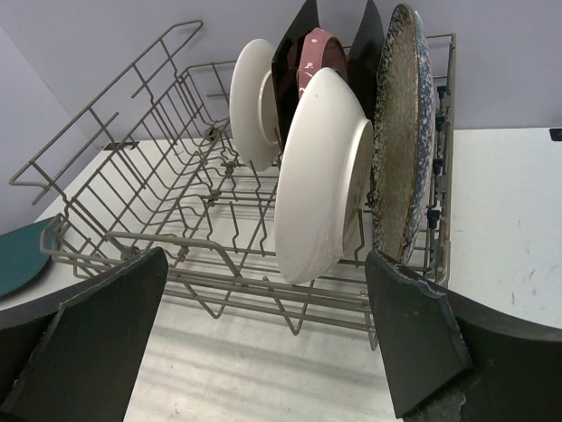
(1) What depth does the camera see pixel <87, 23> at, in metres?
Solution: 0.706 m
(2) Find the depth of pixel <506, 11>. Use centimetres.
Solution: 49.1 cm
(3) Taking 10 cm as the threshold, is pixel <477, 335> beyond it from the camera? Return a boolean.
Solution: false
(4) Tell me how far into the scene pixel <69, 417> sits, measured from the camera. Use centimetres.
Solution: 8.2 cm
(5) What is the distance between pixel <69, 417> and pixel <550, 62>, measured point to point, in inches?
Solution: 26.5 in
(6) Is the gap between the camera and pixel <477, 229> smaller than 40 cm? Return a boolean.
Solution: false
